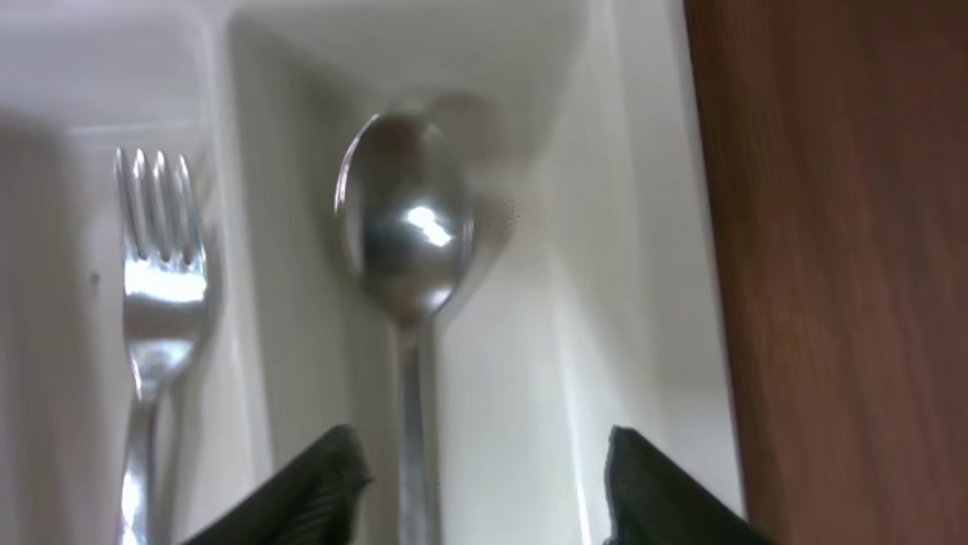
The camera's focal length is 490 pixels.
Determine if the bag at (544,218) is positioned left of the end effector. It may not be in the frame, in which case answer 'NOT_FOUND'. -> NOT_FOUND
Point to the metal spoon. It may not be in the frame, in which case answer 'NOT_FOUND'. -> (406,227)
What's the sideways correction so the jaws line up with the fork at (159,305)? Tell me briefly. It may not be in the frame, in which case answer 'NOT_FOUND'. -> Approximately 4.2 inches left.
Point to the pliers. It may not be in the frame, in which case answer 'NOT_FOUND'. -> NOT_FOUND
